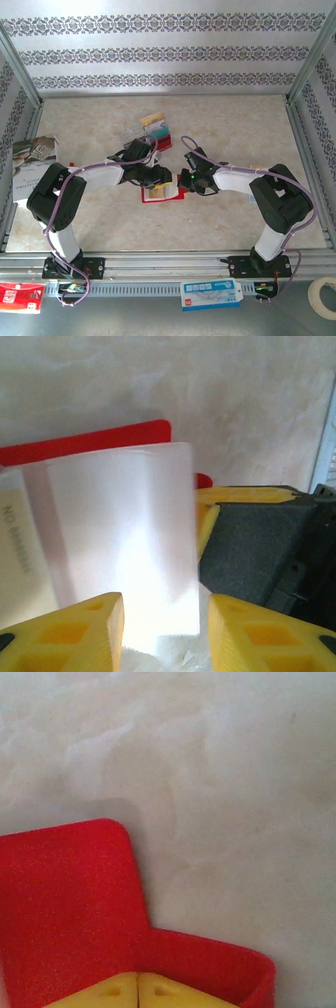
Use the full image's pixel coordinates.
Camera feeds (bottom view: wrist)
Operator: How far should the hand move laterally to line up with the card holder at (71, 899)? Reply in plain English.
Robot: Roughly 2 cm to the left for the card holder at (71, 899).
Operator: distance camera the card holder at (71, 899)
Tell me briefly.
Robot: Maybe 10 cm.
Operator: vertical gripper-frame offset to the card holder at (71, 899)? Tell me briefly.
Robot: 2 cm up relative to the gripper axis.
